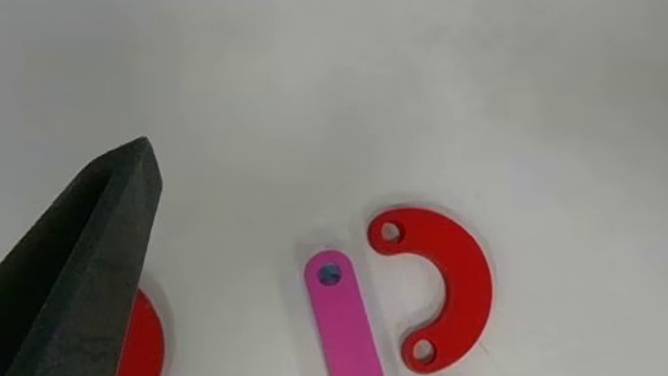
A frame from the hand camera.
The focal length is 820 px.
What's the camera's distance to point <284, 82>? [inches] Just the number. 13.7
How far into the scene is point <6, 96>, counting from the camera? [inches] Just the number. 13.3
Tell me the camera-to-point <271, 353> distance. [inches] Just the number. 13.0
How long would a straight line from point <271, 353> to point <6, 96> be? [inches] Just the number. 5.7
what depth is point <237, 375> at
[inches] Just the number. 12.9
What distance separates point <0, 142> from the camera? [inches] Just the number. 13.2
